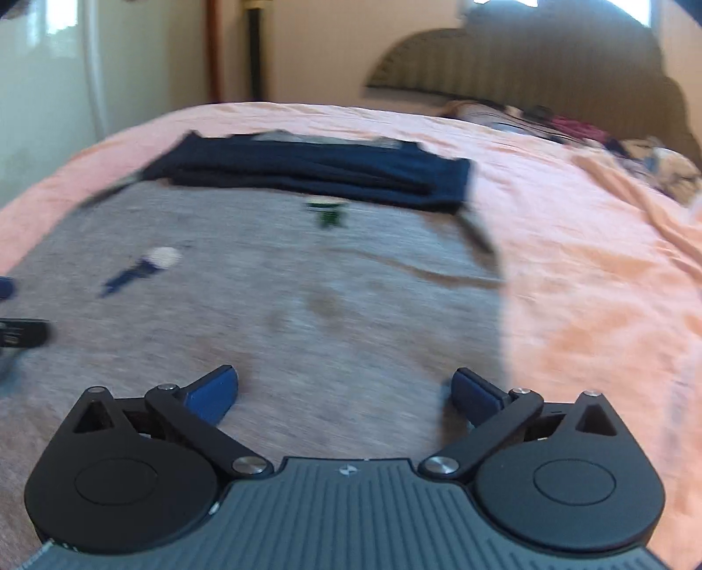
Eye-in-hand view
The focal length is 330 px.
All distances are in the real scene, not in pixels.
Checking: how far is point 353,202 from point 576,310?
0.207 m
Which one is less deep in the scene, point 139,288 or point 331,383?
point 331,383
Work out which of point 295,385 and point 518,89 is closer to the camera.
point 295,385
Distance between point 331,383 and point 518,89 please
1.559 m
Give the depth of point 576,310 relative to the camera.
0.188 m
